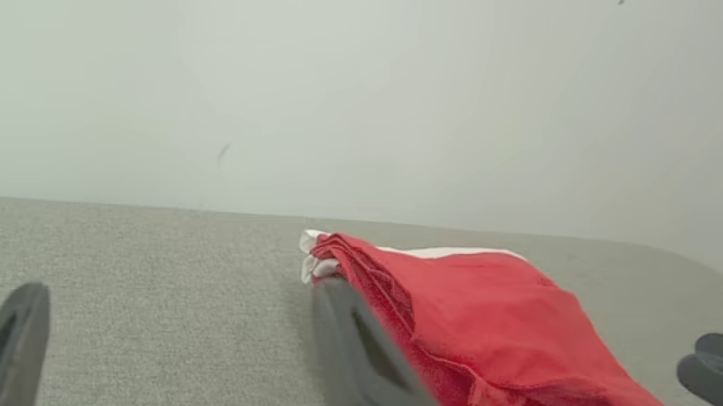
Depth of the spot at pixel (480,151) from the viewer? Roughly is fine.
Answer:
78 centimetres.
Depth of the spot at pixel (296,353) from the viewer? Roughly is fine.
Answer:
34 centimetres.
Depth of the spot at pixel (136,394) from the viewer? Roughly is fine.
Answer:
27 centimetres.
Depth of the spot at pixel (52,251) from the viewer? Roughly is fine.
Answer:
36 centimetres.
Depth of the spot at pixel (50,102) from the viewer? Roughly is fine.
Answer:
57 centimetres.
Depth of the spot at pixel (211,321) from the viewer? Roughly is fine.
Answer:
34 centimetres.
